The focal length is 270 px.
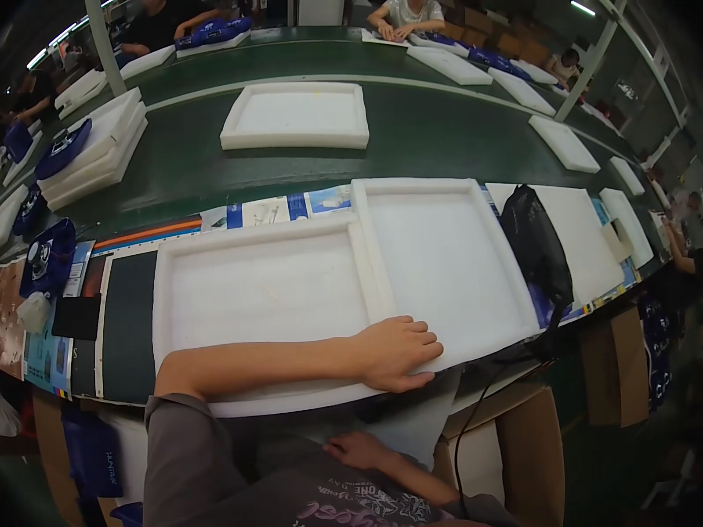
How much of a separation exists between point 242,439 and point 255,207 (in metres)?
0.516

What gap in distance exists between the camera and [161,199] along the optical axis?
1.563 feet

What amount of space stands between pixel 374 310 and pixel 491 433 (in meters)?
0.952

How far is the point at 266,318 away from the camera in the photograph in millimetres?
375

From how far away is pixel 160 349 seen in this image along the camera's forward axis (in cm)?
31.3

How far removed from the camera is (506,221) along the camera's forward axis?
514 millimetres

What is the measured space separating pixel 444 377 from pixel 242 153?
729mm

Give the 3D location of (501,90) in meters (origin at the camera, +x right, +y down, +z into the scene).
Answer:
(0.773, -0.895, 1.007)

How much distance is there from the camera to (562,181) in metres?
0.715

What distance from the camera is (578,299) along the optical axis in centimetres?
47.7

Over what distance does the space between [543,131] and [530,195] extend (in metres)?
0.634

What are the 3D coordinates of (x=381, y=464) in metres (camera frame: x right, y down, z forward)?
(0.058, 0.382, 0.405)

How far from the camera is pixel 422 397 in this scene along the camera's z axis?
0.584 meters

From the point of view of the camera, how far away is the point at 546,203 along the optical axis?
1.718 feet

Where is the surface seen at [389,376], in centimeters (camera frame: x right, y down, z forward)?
(4.7, 14.0, 31.1)

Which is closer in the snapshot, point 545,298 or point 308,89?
point 545,298

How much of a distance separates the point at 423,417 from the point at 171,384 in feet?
1.853

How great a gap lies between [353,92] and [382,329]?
0.704 m

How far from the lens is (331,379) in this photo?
30.2cm
